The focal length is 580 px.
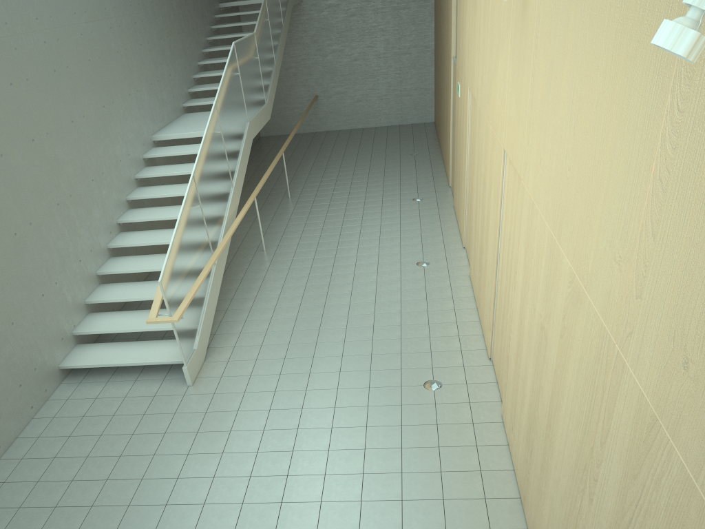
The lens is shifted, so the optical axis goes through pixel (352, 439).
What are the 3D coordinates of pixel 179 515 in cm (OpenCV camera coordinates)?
(-139, 61, 471)

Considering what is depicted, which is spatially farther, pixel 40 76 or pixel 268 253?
pixel 268 253

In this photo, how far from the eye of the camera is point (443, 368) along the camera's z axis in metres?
6.06

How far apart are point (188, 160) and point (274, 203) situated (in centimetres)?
167

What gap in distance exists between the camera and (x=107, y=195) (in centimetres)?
765

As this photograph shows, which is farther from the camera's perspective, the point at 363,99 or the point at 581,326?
the point at 363,99

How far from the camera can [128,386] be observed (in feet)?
20.8

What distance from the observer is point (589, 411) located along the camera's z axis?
2692 mm

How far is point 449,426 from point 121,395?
346cm

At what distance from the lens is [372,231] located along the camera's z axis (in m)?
9.40

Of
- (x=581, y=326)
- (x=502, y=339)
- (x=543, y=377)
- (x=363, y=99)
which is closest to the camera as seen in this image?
(x=581, y=326)

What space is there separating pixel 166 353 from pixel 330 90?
1193 cm

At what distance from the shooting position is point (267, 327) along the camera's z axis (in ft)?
23.4

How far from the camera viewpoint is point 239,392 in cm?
604

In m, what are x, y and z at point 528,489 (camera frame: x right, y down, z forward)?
(1.26, 0.36, 4.20)

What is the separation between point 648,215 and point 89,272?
6.83 meters

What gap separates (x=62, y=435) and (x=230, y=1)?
12.7 m

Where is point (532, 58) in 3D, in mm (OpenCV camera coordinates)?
(1124, -2380, 3650)

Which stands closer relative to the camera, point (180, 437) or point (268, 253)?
point (180, 437)

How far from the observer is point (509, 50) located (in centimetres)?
441

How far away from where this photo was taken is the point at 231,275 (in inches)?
334

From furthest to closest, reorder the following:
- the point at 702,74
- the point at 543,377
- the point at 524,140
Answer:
1. the point at 524,140
2. the point at 543,377
3. the point at 702,74

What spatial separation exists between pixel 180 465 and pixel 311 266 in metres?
4.40
